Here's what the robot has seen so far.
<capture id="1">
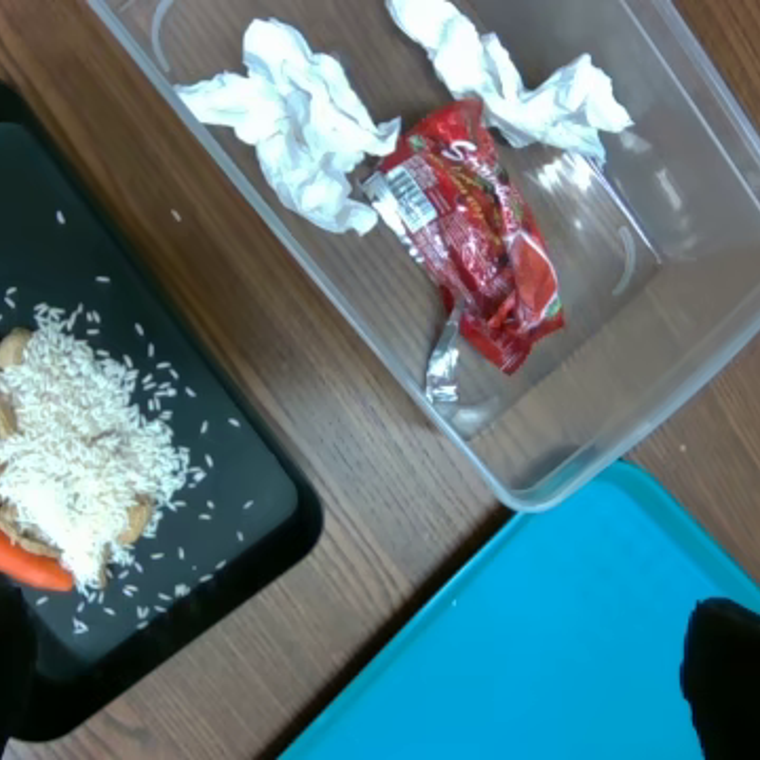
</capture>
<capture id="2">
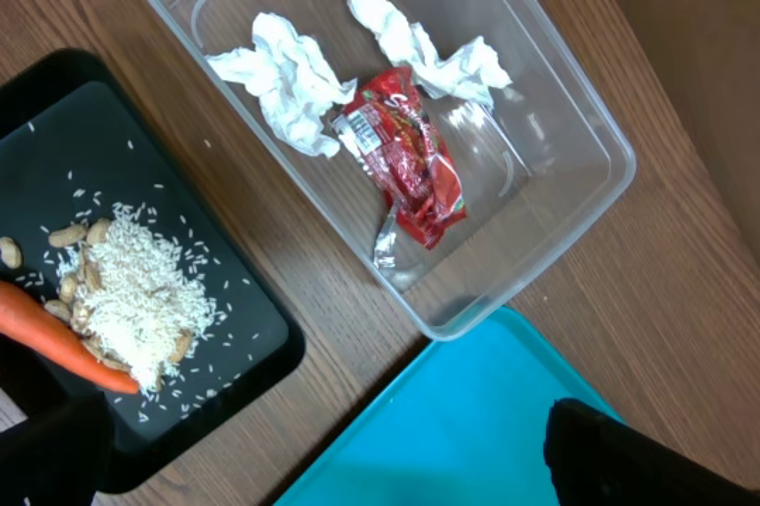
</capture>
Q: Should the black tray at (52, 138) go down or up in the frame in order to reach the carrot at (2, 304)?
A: Down.
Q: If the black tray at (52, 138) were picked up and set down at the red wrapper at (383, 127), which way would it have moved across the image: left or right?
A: Right.
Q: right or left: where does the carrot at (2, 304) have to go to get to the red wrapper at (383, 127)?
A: Right.
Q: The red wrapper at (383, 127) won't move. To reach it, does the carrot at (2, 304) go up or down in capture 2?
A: Up.
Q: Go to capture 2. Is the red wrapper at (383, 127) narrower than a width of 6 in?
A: Yes.
